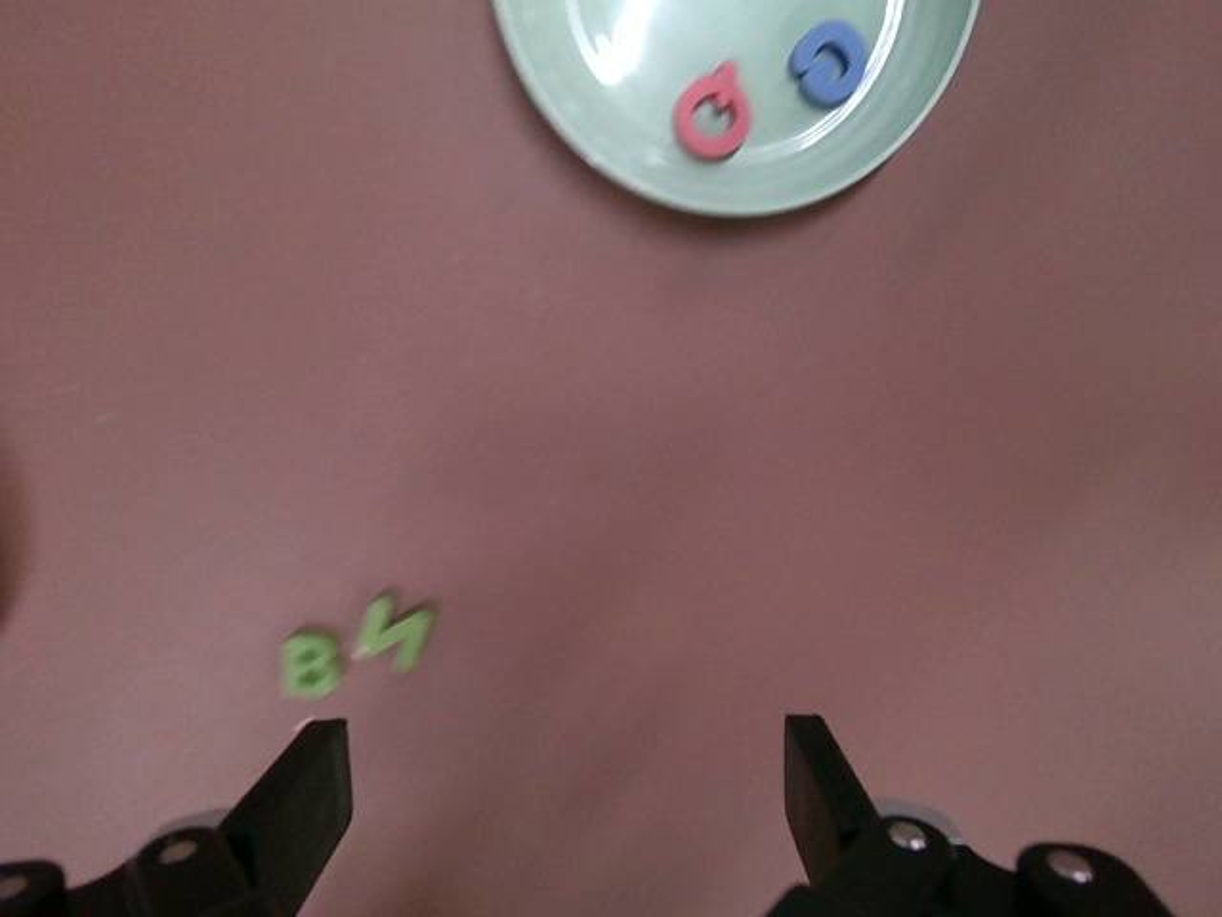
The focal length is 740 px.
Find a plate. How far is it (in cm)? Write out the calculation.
Location: (611, 115)
Edge pixels: (537, 108), (932, 108)
Span in the image = 932 - 537 = 395 px
Actual span ≈ 16.3 cm
Distance = focal length × actual span / span in the image = 740 × 16.3 / 395 = 30.5 cm
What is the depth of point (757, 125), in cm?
31.9
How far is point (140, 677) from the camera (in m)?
0.366
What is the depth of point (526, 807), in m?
0.398
